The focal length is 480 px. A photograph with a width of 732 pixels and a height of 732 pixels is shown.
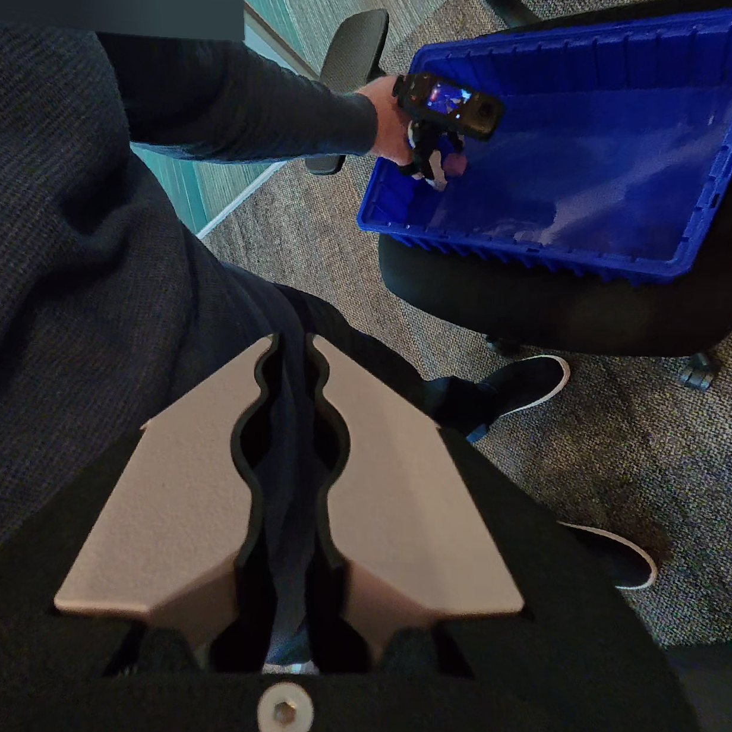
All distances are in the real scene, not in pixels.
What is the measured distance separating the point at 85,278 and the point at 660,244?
26.38 inches

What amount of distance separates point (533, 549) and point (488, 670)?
21 millimetres

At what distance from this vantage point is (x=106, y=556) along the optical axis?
63mm

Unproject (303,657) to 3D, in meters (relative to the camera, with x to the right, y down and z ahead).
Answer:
(-0.064, 0.287, 0.456)

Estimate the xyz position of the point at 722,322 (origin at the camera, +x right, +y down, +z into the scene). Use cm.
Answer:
(40.1, -4.8, 62.9)

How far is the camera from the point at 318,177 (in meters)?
1.626

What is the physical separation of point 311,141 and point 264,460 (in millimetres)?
350

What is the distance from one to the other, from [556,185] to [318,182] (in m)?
1.062

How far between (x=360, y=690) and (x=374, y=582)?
17 mm

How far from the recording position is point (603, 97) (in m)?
0.714

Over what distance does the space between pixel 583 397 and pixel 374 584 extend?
117.3 cm

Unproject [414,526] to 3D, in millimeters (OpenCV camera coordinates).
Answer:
(7, 25, 76)

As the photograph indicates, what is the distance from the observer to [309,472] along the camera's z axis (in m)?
0.353

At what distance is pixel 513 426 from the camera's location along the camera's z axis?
47.71 inches

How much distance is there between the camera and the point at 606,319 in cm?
67.6

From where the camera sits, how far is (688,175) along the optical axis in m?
0.656

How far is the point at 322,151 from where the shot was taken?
0.525m

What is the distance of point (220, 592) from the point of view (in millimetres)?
65
